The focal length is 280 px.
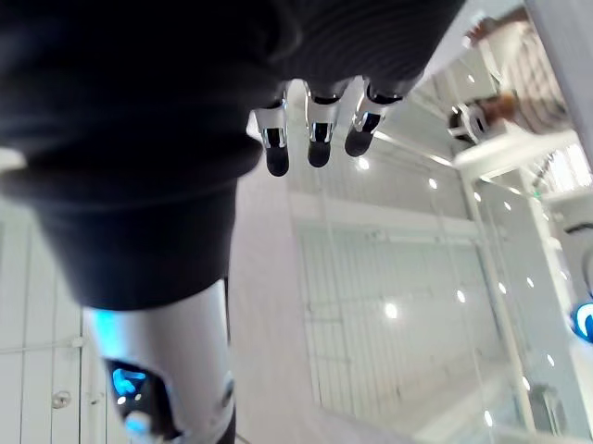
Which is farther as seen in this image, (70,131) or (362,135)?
(362,135)

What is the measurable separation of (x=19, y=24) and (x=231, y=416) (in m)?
0.09

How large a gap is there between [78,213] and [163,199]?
0.01 meters

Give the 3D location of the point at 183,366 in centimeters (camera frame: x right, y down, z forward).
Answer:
(-2.3, 2.9, 6.1)

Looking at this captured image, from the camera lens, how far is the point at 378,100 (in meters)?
0.11

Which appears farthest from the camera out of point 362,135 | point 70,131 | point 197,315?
point 362,135

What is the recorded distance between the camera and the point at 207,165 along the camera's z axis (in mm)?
49

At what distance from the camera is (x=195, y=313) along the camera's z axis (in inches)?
2.39

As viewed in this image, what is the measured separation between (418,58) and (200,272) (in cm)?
6.4

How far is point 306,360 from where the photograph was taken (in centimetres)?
90.6

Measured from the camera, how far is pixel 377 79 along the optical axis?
2.52 inches

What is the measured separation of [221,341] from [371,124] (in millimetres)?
125

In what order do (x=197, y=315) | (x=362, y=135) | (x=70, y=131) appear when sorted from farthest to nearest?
(x=362, y=135), (x=197, y=315), (x=70, y=131)

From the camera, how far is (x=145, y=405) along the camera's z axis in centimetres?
6.0

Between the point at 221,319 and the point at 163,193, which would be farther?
the point at 221,319

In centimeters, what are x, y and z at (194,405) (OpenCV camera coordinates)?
(-2.2, 4.0, 6.4)

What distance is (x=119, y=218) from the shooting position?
0.05 m

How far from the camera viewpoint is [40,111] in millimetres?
39

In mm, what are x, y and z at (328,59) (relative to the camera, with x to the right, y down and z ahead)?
(8, -35, 56)

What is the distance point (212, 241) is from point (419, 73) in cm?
6.0

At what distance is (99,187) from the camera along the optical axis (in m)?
0.04
